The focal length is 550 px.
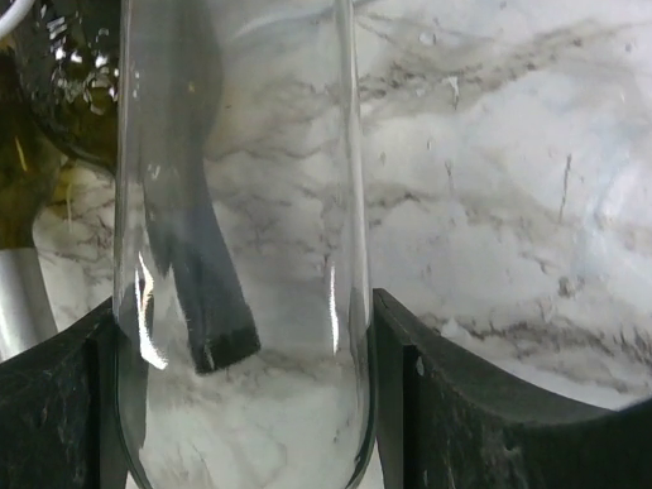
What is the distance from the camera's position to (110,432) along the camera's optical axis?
0.11 m

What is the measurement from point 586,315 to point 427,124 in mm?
87

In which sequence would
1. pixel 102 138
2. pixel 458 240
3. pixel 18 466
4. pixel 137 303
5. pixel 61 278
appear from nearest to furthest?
pixel 18 466
pixel 137 303
pixel 102 138
pixel 458 240
pixel 61 278

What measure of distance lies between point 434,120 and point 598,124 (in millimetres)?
54

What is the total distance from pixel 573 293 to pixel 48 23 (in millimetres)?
198

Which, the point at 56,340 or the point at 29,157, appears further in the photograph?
the point at 29,157

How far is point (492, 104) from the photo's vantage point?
20.0 centimetres

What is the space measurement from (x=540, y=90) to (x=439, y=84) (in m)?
0.04

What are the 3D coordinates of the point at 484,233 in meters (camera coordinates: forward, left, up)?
(0.204, -0.057, 0.004)

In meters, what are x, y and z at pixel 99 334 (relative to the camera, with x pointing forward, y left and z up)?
(0.104, 0.044, -0.018)

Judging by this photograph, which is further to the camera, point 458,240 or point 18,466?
point 458,240

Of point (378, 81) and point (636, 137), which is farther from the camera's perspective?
point (378, 81)

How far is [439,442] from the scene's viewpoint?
0.08m

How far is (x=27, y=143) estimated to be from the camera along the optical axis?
218mm

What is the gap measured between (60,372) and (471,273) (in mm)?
154

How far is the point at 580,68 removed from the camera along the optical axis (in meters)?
0.19

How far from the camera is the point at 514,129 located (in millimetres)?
199

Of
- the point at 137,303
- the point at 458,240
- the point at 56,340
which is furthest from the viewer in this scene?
the point at 458,240

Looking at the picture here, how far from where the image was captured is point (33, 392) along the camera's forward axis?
3.02 inches

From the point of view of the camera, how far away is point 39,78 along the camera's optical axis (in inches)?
7.00

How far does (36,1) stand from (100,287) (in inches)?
5.55

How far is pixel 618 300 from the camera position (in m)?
0.19

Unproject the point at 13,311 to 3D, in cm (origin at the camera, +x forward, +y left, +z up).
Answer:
(21.2, 12.7, -2.7)
